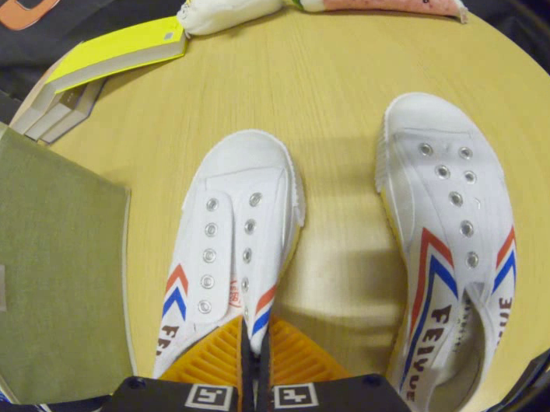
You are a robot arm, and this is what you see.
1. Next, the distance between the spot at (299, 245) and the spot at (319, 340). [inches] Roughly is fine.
3 inches.
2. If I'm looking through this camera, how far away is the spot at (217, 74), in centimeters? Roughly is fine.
27 centimeters.
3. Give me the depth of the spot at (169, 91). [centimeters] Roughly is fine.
30 centimeters.
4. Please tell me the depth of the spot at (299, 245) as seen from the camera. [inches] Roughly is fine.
7 inches.
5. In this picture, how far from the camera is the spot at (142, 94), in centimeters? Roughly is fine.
32 centimeters.
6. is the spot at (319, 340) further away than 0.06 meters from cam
Yes.
